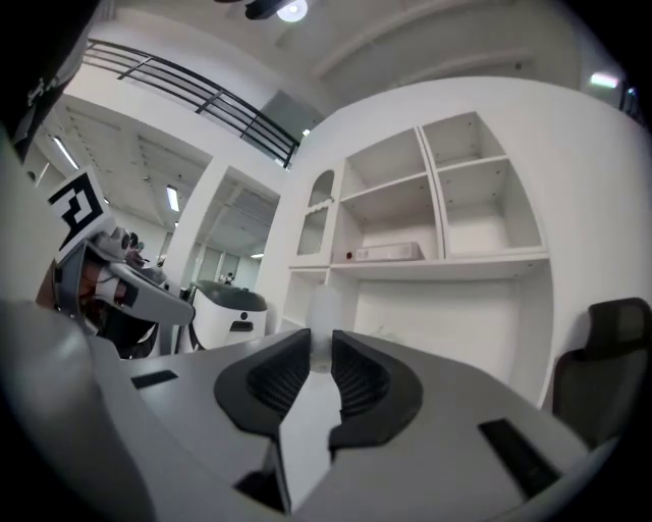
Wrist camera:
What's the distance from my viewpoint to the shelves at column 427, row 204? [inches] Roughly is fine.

23

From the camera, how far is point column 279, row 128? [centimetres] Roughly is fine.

232

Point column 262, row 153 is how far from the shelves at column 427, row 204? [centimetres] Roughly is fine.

222

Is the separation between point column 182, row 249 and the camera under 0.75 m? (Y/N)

N

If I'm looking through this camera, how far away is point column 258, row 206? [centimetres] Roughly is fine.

266

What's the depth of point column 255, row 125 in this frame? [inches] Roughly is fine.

80

